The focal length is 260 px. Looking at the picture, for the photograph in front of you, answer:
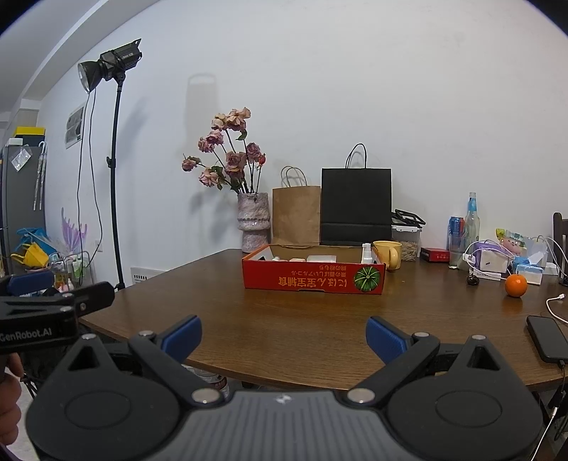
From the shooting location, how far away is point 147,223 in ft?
4.508

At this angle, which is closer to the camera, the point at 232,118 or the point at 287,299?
the point at 287,299

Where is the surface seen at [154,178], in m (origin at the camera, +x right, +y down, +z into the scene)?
(-0.726, -0.432, 1.297)

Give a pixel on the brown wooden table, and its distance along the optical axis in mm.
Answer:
(320, 319), 465 mm

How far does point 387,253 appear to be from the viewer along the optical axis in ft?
2.503

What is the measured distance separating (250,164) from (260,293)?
23.27 inches

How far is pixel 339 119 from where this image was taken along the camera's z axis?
95.3 centimetres

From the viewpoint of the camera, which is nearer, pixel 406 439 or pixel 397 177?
pixel 406 439

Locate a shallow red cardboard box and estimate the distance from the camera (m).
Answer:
[312,280], 0.593 m

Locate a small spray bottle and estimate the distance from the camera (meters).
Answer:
(366, 253), 0.652 meters

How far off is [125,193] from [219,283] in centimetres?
118.3

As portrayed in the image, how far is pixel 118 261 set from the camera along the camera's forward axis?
3.406 feet

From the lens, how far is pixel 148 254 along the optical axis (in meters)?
1.415

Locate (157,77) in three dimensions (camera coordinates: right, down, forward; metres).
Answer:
(-0.764, -1.069, 1.174)

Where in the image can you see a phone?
[547,342]

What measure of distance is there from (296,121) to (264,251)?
608 mm

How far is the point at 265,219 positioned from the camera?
1.051m

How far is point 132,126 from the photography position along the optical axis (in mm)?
1291

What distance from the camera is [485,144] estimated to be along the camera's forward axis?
2.527 feet

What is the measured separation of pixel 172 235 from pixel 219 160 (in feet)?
1.606

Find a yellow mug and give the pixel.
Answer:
(388, 254)

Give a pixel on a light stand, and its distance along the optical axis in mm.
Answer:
(113, 178), 962 mm
